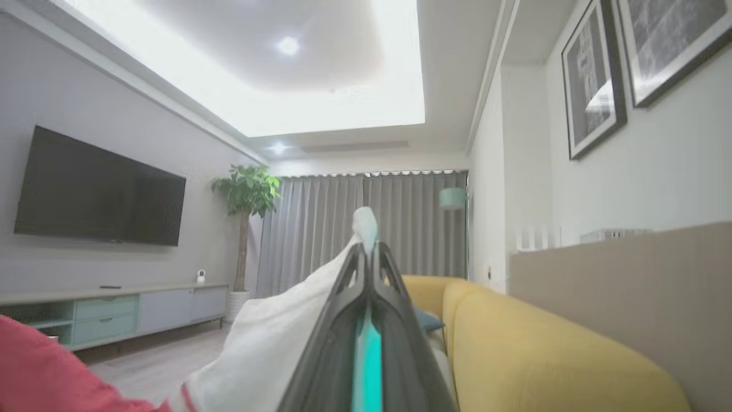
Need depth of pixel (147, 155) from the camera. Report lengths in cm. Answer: 259
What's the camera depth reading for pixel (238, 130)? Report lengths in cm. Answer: 344
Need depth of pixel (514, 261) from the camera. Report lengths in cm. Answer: 151
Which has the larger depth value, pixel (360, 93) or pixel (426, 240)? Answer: pixel (426, 240)
